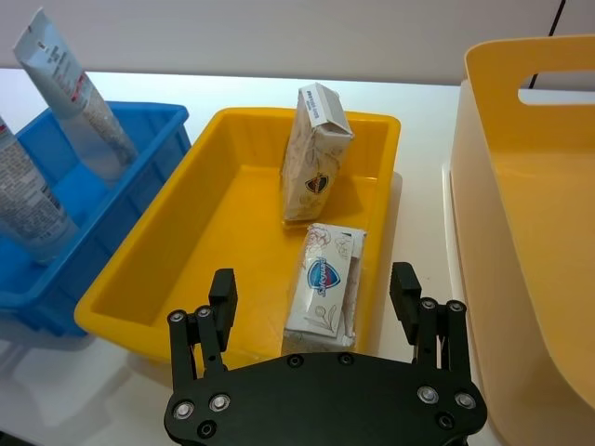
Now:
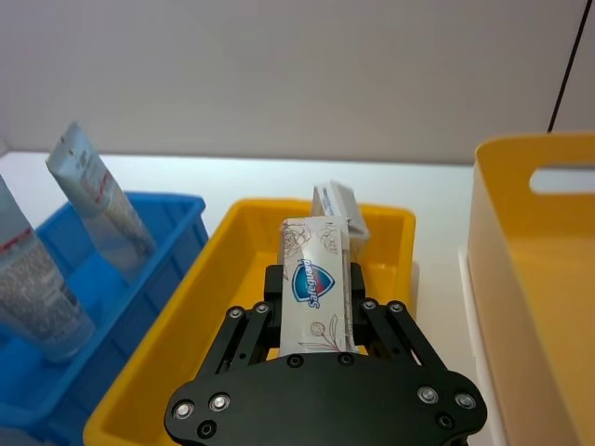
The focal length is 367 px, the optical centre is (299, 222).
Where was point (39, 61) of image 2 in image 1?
out of view
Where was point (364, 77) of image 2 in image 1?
out of view
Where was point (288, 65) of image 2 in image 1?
out of view
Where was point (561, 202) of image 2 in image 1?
[548, 113]
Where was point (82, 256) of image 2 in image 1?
[65, 168]
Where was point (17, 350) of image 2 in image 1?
[6, 254]
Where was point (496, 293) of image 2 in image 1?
[472, 191]
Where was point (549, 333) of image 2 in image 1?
[521, 239]
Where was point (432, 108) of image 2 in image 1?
[428, 17]
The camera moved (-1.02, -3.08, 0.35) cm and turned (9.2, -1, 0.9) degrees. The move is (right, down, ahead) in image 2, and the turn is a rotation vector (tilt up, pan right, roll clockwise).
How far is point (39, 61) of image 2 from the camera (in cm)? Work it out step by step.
Match in image 1: out of view, so can't triangulate
Estimated depth: about 55.8 cm
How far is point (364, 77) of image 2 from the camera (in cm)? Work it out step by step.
Match in image 1: out of view, so can't triangulate
Estimated depth: about 45.8 cm
